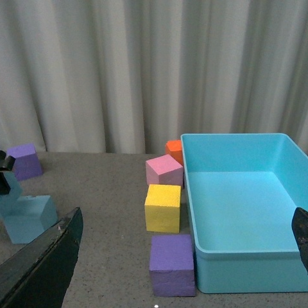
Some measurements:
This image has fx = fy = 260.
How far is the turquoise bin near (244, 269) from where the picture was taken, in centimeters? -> ~31.8 cm
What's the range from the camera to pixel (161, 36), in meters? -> ~0.607 m
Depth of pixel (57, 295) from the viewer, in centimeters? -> ~8.1 cm
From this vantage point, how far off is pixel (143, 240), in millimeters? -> ~444 mm
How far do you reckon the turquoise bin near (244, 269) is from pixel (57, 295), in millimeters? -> ~296 mm
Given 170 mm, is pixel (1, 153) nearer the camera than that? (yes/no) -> no
